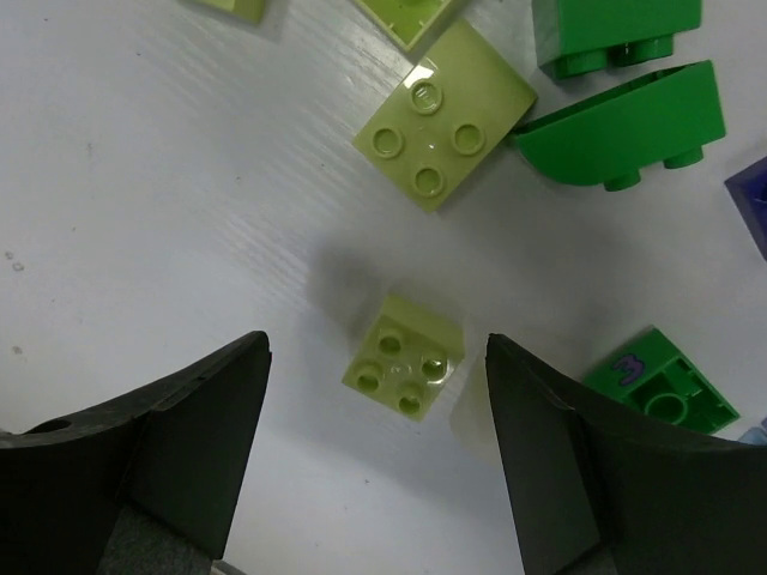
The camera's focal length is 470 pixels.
Q1. Horizontally in the camera view, the space between the green brick at (x=403, y=364) and the dark purple lego at (x=747, y=186) lies on which side of the green brick at (x=403, y=364), left or right?
A1. right

Q2. If the dark purple lego at (x=747, y=186) were moved halfway toward the green brick at (x=403, y=364), would it then be left of the green brick at (x=403, y=364) in the camera's view?
A2. no

